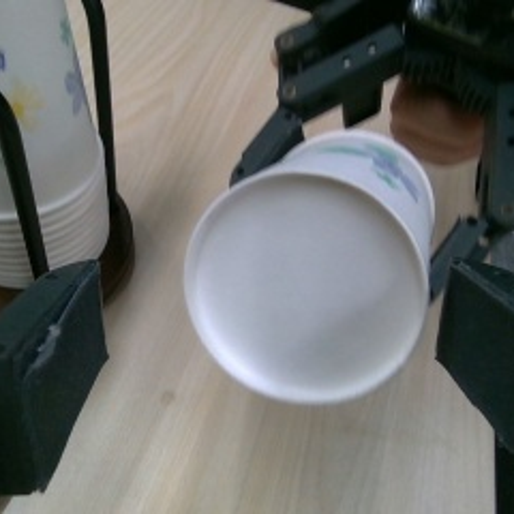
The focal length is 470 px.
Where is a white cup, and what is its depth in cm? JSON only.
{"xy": [307, 277], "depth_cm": 10.2}
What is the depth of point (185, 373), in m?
0.216
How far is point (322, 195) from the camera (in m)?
0.096
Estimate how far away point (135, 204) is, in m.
0.271
